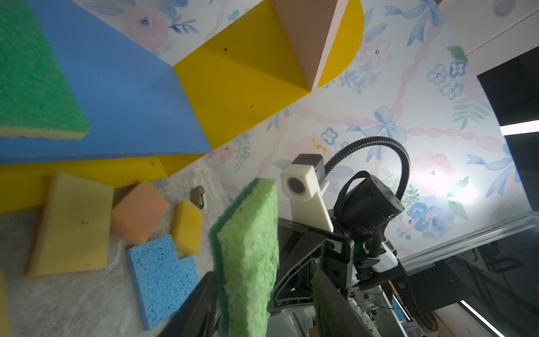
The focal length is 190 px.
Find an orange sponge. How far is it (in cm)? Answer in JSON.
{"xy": [139, 211], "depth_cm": 33.4}
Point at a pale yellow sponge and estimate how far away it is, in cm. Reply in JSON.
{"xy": [72, 239], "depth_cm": 23.8}
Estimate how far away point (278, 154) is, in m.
0.776
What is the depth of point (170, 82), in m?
0.391
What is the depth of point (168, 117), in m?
0.333
